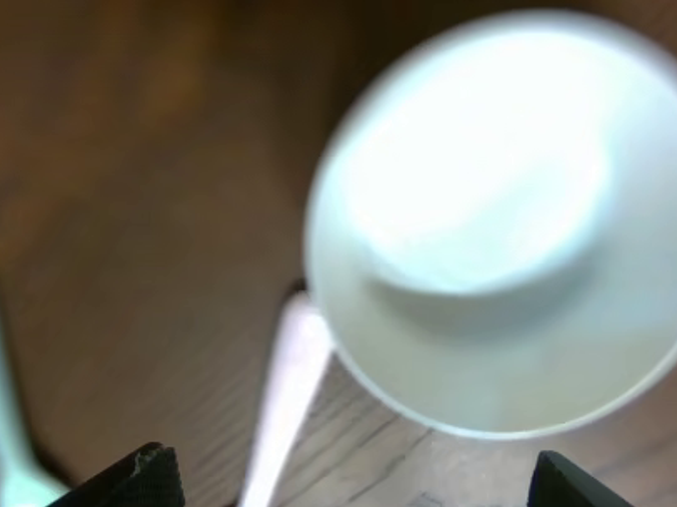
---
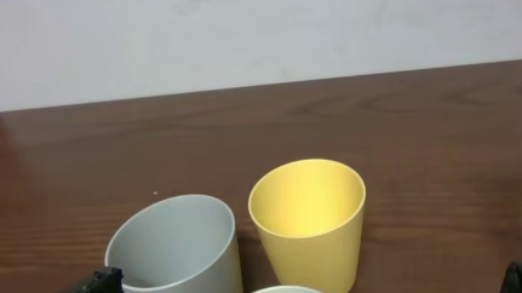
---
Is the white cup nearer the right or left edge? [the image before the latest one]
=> Right.
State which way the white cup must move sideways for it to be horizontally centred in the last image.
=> Right.
